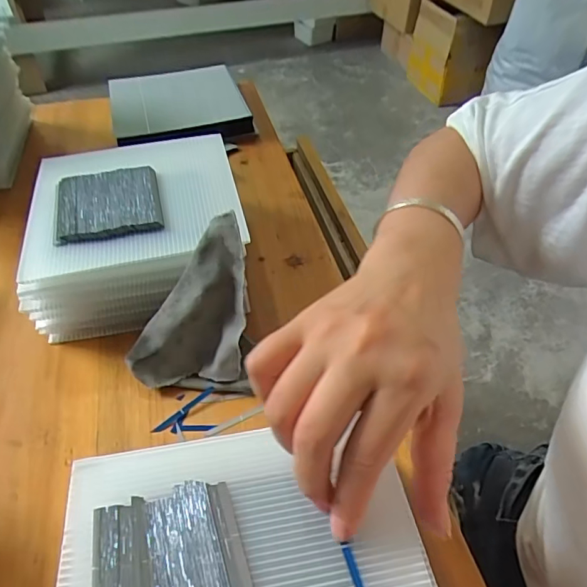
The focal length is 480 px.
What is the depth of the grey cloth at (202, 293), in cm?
33.6
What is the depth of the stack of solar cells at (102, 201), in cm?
37.9
